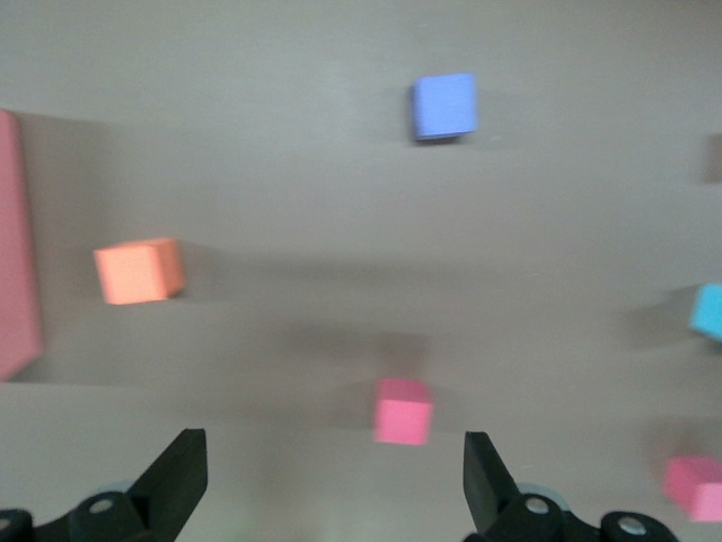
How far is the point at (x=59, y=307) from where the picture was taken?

55.6 centimeters

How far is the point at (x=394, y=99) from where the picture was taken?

50.8 centimeters

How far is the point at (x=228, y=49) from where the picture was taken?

49.0 centimeters

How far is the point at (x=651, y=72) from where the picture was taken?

51.0 centimeters

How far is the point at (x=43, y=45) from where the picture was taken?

48.4 centimeters

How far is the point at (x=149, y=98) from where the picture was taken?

50.0 centimeters

